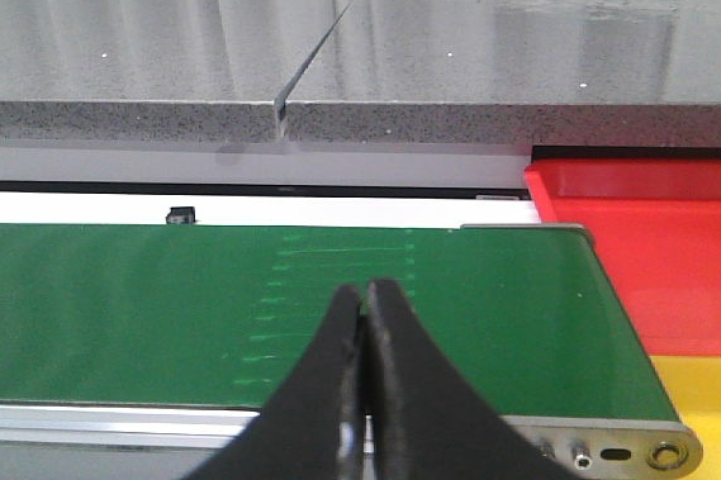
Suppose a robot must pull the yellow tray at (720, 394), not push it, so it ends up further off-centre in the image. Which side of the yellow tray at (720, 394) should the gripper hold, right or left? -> Right
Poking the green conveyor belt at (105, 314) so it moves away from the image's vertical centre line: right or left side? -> Right
